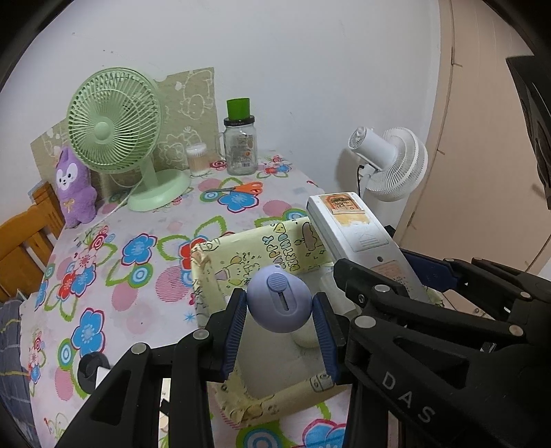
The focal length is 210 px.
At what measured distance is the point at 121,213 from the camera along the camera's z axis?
0.409 m

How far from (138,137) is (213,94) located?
0.926 feet

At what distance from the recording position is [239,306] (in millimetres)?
100

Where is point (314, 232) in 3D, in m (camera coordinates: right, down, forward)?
(0.040, -0.009, 0.232)

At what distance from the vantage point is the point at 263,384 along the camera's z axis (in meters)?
0.179

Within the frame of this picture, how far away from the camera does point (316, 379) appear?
113 millimetres

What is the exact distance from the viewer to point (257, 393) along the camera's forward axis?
172mm

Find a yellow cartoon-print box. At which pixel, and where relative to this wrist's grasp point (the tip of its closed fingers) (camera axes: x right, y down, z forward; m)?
[207,276], offset (-0.067, -0.001, 0.061)

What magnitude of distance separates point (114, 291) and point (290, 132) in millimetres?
636

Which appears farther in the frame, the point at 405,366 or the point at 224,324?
the point at 224,324

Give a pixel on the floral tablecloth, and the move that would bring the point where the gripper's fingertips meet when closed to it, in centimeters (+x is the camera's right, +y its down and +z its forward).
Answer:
(138, 276), offset (-22.2, 2.2, 15.1)

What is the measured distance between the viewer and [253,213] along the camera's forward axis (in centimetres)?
39.0

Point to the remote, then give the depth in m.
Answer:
(358,234), 0.137 m

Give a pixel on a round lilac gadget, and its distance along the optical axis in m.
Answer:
(280, 300), 0.118 m

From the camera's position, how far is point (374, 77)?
0.554m

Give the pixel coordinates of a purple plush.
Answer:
(74, 186)

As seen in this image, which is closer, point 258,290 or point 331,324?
point 331,324

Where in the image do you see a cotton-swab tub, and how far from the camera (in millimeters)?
[197,160], 485 millimeters

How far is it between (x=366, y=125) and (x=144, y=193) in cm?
80.2

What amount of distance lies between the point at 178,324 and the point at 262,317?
180 mm

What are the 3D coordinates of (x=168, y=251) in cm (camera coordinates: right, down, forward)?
(-18.2, 1.8, 32.1)

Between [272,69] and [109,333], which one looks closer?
[109,333]

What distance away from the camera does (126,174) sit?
1.554 feet
